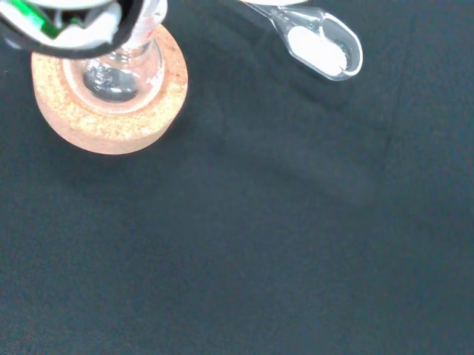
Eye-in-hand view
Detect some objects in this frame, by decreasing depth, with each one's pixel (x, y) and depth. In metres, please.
white powder: [323, 54]; 0.318 m
clear plastic spoon: [313, 36]; 0.313 m
clear glass flask: [124, 80]; 0.231 m
round cork stand: [89, 129]; 0.227 m

